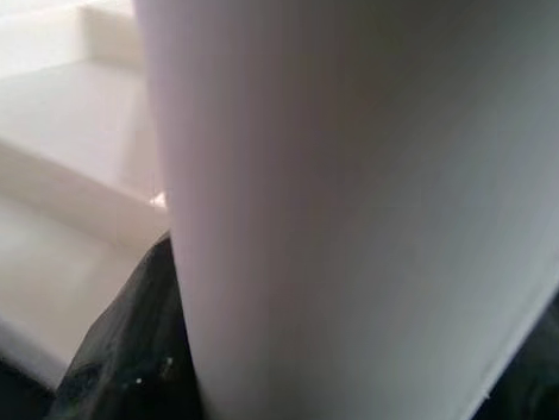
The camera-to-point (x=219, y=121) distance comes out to 0.052 m.
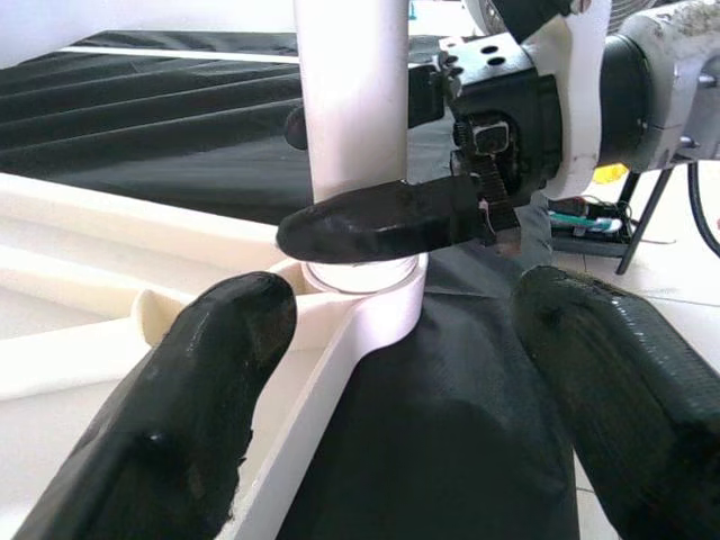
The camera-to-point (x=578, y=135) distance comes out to 0.154 m.
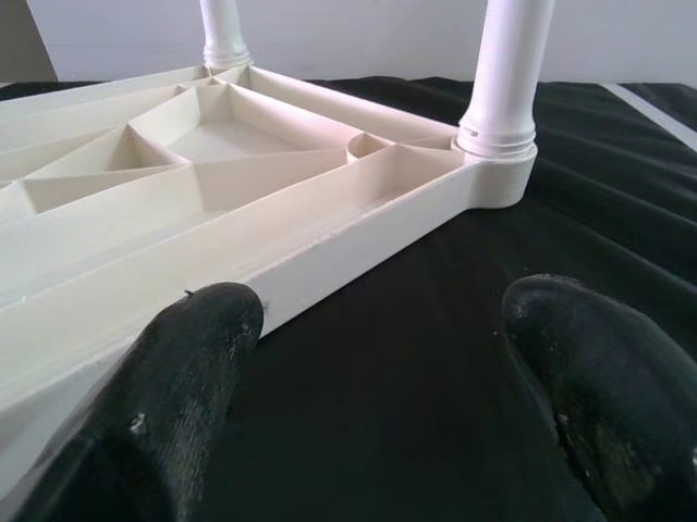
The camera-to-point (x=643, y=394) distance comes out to 0.060 m.
